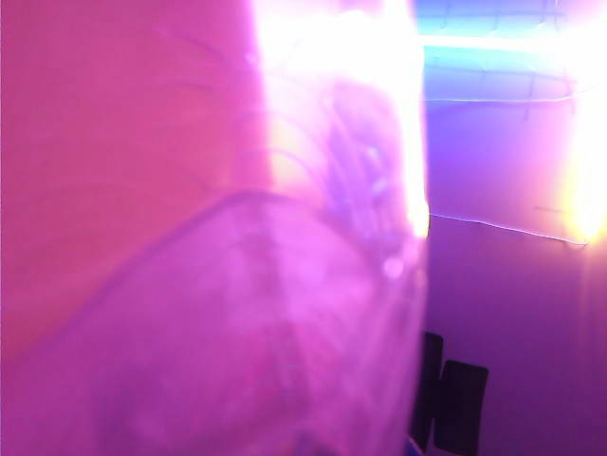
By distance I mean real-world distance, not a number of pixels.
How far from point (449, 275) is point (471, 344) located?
0.286 metres

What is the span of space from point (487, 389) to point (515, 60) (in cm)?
122.9

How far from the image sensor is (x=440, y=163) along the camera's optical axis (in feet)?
5.343

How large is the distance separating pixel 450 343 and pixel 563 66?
3.557 feet

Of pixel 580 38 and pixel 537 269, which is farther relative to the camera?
pixel 537 269

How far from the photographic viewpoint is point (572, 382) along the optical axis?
1590 mm

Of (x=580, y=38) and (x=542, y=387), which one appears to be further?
(x=542, y=387)

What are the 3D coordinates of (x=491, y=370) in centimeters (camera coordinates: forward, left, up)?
(169.4, -71.4, -55.9)

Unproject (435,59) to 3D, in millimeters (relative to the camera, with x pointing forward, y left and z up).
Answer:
(1561, -457, 602)

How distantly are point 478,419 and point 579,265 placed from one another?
0.654 meters

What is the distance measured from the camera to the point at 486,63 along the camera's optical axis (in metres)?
1.520

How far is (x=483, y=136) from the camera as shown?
157.3cm

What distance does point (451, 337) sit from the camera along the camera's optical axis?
5.676 feet

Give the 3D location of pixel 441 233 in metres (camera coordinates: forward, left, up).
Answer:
(1.676, -0.514, -0.026)

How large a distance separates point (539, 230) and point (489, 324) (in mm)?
403

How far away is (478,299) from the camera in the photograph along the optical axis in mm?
1679

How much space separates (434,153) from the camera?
1.627m

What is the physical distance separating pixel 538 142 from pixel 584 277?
0.514 metres

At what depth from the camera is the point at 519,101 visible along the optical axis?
1516mm

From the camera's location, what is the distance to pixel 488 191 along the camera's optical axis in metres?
1.600
